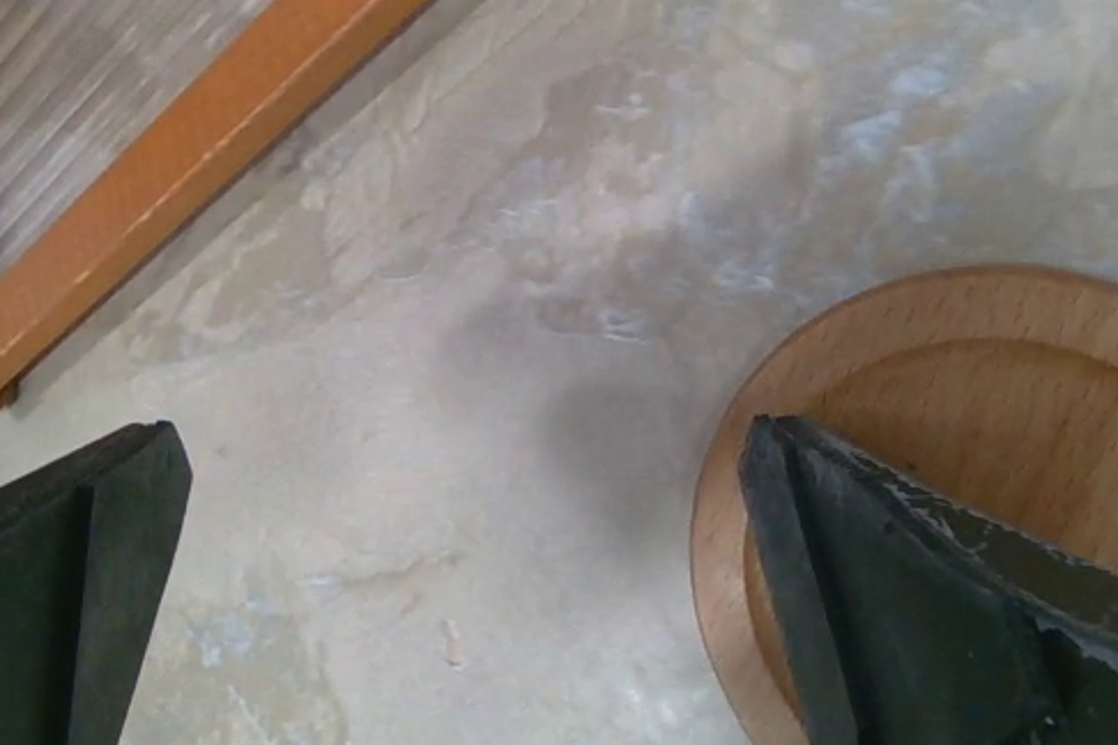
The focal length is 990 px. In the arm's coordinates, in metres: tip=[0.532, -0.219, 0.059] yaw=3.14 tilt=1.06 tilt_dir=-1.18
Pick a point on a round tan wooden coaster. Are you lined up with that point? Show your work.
Round tan wooden coaster: pixel (1096, 447)
Where the gripper would land if it went straight down: (586, 428)
Offset right in the image ~ 0.080 m
Offset up in the image ~ -0.001 m
Image right, in the arm's axes = (cos(yaw), sin(yaw)) = (cos(3.14), sin(3.14)) = (-1.000, 0.002)
Image up, in the arm's axes = (-sin(yaw), cos(yaw)) = (-0.002, -1.000)
Move = offset right * image right + offset up * image up = 0.080 * (-1.000, 0.002) + (-0.001) * (-0.002, -1.000) = (-0.080, 0.001) m
Target = tip + move = (0.532, -0.219) + (-0.080, 0.001) = (0.452, -0.218) m
Length of the move = sqrt((-0.080)**2 + 0.001**2) = 0.080 m
Lined up (within 0.02 m)? 0.080 >= 0.02, so no
